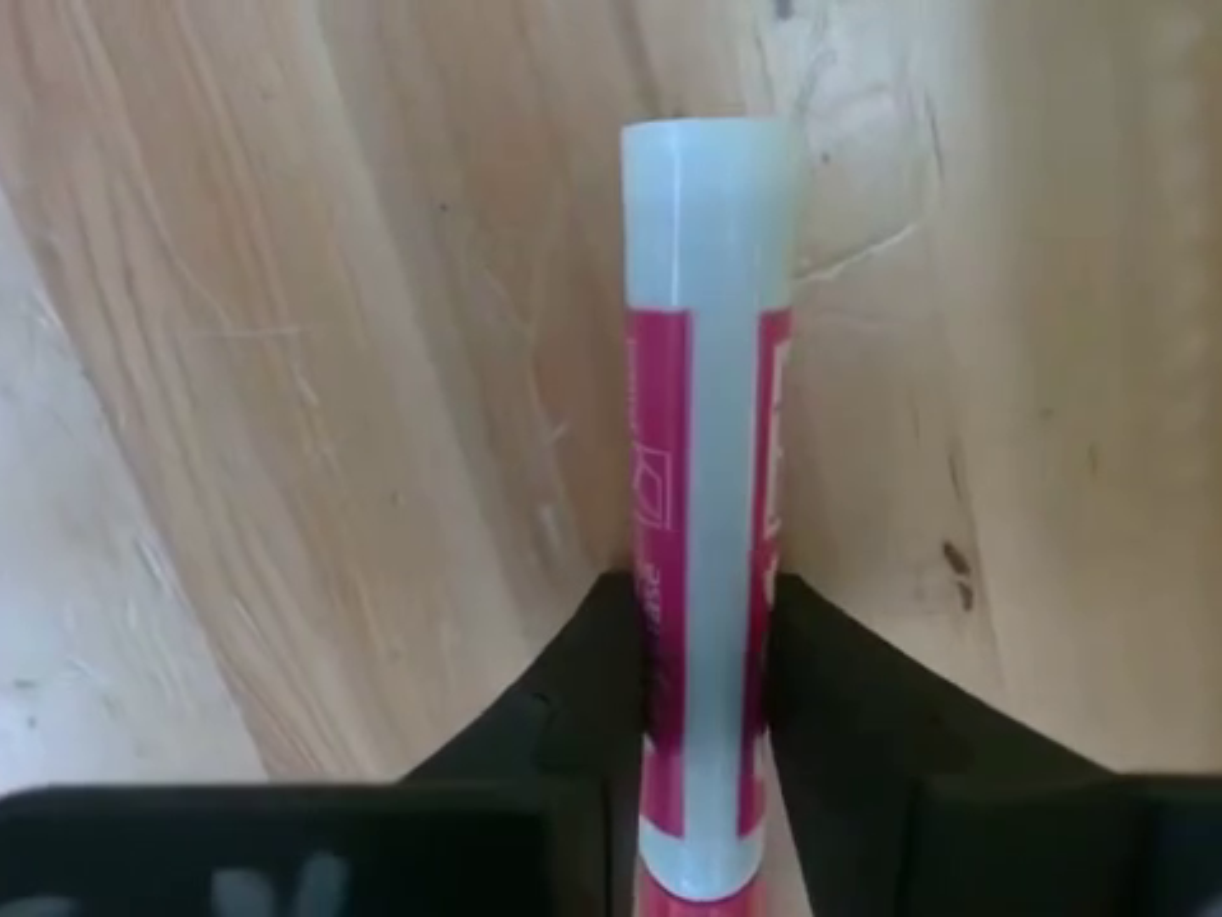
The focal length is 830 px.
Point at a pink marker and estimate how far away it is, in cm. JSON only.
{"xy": [711, 169], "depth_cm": 7.5}
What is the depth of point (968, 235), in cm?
8.4
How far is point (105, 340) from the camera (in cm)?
9.2
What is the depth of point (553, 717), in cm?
6.8
